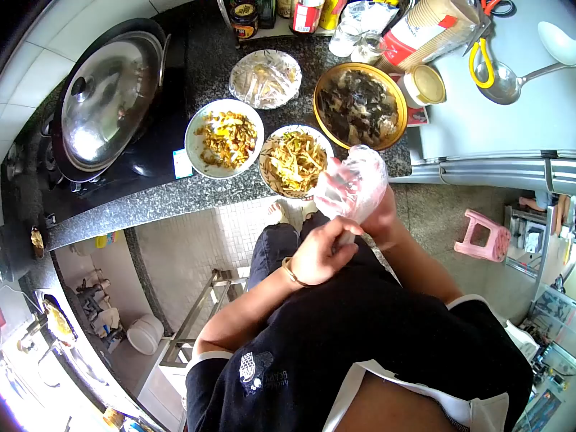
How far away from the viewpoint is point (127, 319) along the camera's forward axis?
1.169 meters

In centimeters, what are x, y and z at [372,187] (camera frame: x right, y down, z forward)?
(13.2, -4.6, 32.8)

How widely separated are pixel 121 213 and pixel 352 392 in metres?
0.661

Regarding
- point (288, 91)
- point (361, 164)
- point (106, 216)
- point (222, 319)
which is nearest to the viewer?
point (222, 319)

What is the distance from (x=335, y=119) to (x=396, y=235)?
258 mm

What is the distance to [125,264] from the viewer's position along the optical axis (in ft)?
3.935

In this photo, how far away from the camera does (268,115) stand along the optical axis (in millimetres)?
485

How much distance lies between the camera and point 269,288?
32.3 centimetres

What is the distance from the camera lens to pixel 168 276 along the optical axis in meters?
1.299

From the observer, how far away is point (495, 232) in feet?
3.592

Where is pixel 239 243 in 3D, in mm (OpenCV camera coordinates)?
(-296, 168, 1330)

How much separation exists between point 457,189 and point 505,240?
0.579m

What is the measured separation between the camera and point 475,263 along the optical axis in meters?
1.342

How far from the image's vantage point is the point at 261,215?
1284mm

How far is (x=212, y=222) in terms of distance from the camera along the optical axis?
4.185ft

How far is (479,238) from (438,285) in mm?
1713

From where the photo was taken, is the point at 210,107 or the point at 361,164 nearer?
the point at 361,164

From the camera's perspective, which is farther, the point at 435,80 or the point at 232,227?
the point at 232,227

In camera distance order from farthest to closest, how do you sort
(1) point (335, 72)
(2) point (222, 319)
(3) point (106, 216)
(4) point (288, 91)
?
(3) point (106, 216)
(4) point (288, 91)
(1) point (335, 72)
(2) point (222, 319)

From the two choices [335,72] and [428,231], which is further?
[428,231]

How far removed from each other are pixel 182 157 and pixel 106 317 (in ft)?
3.974

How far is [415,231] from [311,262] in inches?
52.68

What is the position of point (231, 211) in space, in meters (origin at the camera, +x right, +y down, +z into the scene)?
(-0.330, -0.027, 1.275)
